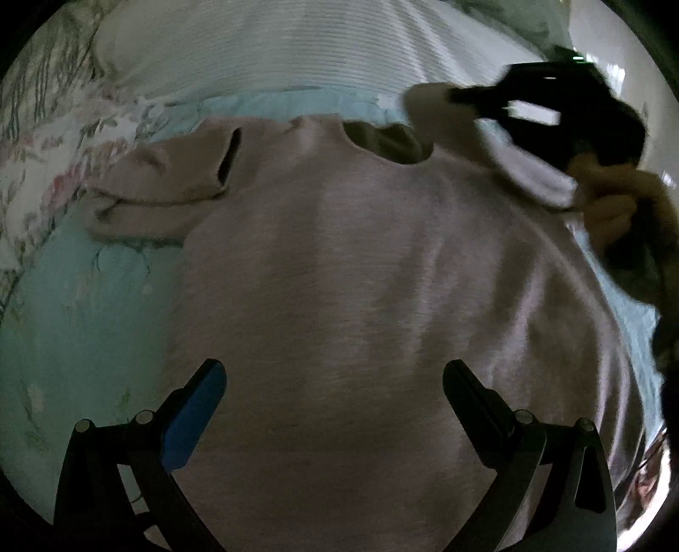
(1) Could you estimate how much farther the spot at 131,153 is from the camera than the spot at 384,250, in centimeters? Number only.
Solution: 5.0
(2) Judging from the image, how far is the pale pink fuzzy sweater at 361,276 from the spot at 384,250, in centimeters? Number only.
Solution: 3.4
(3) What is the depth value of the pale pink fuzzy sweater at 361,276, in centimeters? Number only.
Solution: 20.2
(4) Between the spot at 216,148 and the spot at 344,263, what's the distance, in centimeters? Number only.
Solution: 19.8
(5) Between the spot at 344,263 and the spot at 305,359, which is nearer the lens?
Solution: spot at 305,359
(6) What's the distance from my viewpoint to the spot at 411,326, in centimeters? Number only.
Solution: 18.1
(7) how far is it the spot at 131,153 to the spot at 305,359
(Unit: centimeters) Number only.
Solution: 39.0
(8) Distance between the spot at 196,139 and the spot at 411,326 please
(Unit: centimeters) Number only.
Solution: 31.7
